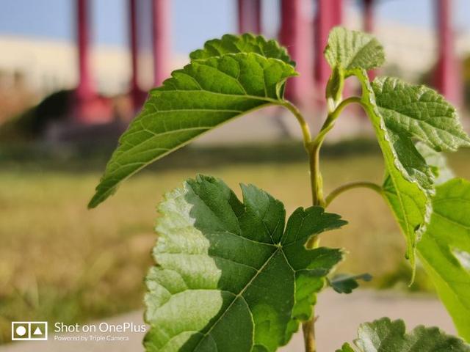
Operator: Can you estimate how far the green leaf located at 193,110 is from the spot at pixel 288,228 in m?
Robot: approx. 0.052 m
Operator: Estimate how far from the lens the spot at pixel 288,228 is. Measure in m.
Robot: approx. 0.285 m
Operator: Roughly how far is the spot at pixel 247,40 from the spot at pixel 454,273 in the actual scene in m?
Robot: approx. 0.107 m
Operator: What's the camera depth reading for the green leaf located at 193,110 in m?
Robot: approx. 0.308 m
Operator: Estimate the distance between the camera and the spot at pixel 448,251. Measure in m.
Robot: approx. 0.327 m
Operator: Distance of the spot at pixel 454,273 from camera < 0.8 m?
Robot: yep
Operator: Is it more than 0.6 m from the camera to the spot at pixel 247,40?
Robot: nope
